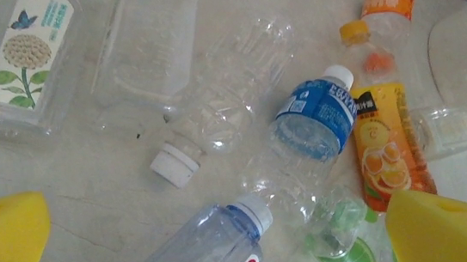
- From the camera's view, to catch the blue-labelled bottle at pixel [310, 131] before it topples sideways into the orange bottle at pixel [392, 164], put the support on its left or right side?
- right
- To shift a digital zoom from framing the blue-labelled bottle at pixel [310, 131] to framing the orange bottle at pixel [392, 164], which horizontal direction must the view pan in the image, right or left?
- right
